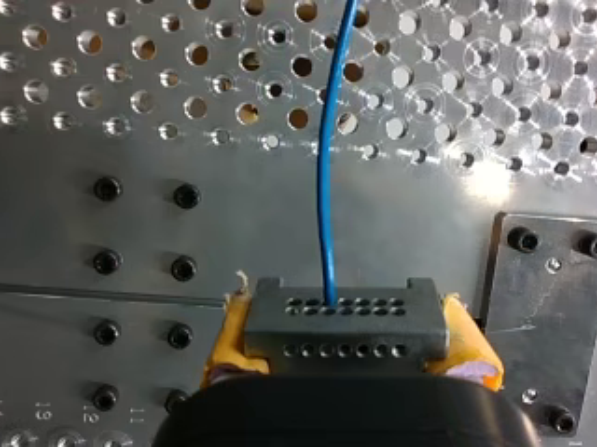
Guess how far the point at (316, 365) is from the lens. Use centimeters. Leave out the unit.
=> 10.7
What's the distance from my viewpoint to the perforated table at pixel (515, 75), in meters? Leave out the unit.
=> 0.221
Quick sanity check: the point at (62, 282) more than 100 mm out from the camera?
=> yes
